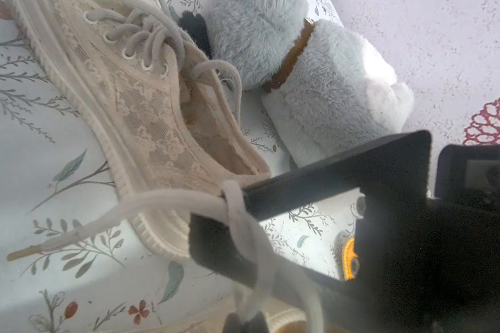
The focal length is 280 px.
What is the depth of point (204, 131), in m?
0.185
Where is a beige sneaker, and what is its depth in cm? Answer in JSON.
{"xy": [130, 70], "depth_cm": 16.0}
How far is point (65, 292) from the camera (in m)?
0.152
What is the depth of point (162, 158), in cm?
15.2
